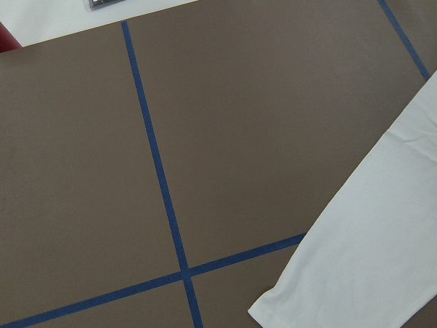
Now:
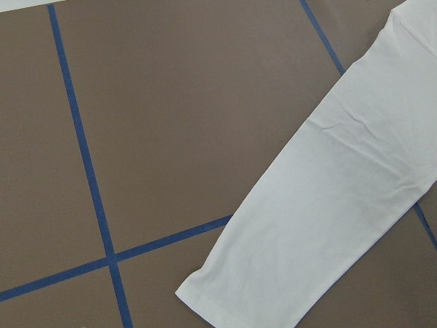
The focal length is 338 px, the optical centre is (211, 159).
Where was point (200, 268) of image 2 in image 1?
[273, 287]
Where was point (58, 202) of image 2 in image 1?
[135, 216]
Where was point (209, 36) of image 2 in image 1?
[279, 43]
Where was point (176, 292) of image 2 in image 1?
[249, 311]
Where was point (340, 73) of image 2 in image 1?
[424, 78]
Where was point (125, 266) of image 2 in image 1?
[199, 281]
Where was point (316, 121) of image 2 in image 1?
[397, 133]
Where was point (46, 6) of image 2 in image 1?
[120, 23]
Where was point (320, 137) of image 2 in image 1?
[402, 150]
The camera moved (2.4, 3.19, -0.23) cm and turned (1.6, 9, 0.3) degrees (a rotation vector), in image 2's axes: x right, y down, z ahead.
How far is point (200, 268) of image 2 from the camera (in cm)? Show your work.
In image 1: (273, 287)
Lens distortion: small
With the camera's turn undone = (273, 287) rotated by (-1.6, -9, -0.3) degrees = (220, 296)
Shift in y = 296 − 268 = 28 px
Pixels from centre = 296 − 159 = 137 px
Depth = (focal length × move down − pixels from centre × move ahead) ÷ shift = (338 × 3.19 − 137 × (-0.23)) ÷ 28 = (1078.22 − (-31.51)) ÷ 28 = 1109.73 ÷ 28 = 39.6 cm
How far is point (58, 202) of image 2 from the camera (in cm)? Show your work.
In image 1: (135, 216)
Lens distortion: small
With the camera's turn undone = (135, 216) rotated by (-1.6, -9, -0.3) degrees = (76, 229)
Shift in y = 229 − 202 = 27 px
Pixels from centre = 229 − 159 = 70 px
Depth = (focal length × move down − pixels from centre × move ahead) ÷ shift = (338 × 3.19 − 70 × (-0.23)) ÷ 27 = (1078.22 − (-16.1)) ÷ 27 = 1094.32 ÷ 27 = 40.5 cm
